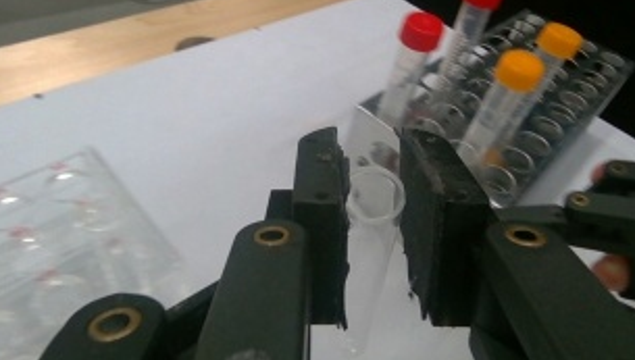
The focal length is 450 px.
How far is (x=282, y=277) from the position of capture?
2.46 inches

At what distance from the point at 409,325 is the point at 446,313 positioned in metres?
0.184

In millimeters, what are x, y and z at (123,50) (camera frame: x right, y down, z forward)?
(-177, -119, 410)

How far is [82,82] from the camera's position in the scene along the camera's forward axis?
34.1 cm

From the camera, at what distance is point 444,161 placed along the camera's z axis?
93 mm

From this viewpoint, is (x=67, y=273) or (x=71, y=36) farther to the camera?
(x=71, y=36)

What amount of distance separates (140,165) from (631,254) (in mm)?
270

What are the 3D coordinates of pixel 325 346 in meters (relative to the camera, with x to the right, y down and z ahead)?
(0.004, 0.087, 0.241)

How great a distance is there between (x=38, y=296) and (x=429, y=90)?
0.232 meters

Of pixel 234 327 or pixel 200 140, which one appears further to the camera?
pixel 200 140

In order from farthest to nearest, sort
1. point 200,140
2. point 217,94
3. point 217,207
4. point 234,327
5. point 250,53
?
point 250,53 > point 217,94 > point 200,140 > point 217,207 > point 234,327

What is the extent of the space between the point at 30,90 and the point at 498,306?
0.394 meters

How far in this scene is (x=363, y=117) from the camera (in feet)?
0.863

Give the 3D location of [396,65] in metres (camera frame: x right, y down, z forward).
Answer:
(0.042, -0.061, 0.238)

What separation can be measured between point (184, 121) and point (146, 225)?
16.0 centimetres

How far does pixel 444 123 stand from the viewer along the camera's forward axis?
26.4 cm

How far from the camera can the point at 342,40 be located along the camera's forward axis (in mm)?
446

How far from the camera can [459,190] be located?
82mm

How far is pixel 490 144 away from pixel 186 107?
0.723 ft

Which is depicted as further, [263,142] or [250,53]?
[250,53]

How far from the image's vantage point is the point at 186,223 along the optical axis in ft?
0.908

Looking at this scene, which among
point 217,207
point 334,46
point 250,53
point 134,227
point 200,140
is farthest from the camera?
point 334,46

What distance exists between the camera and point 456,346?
0.829ft
